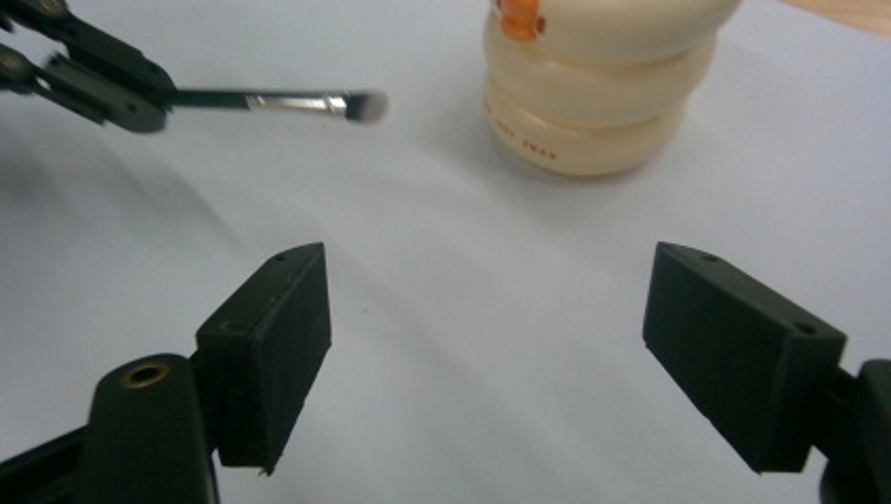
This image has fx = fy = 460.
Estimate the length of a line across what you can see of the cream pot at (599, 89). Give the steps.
True size ≈ 9.5 cm
Edge pixels: (484, 88), (694, 88)
Size in the image = 694 - 484 = 210 px
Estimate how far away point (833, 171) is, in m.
0.225
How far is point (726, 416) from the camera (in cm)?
7.8
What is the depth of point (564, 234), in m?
0.217
